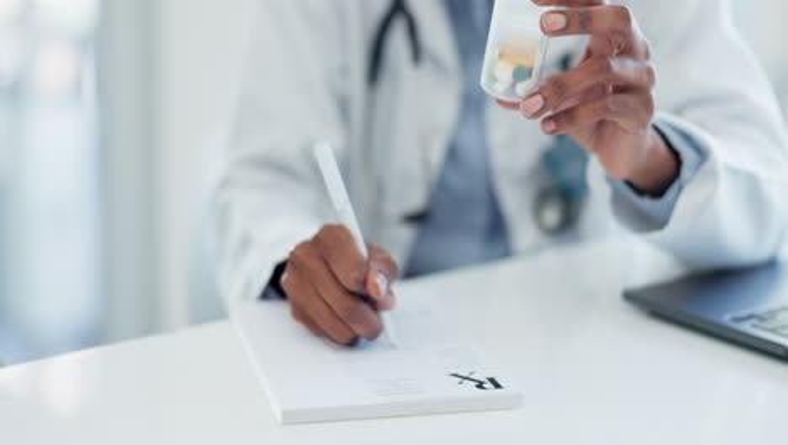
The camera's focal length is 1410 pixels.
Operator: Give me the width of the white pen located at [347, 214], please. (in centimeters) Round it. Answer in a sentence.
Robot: The width of the white pen located at [347, 214] is 1cm.
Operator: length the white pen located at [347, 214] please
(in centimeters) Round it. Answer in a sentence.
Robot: The true length of the white pen located at [347, 214], not its pixel size, is 13cm.
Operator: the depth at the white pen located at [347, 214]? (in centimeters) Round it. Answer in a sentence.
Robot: The picture puts the white pen located at [347, 214] at a depth of 86cm.
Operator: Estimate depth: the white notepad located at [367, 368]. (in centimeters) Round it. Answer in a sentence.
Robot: The camera's distance to the white notepad located at [367, 368] comes out to 82cm.
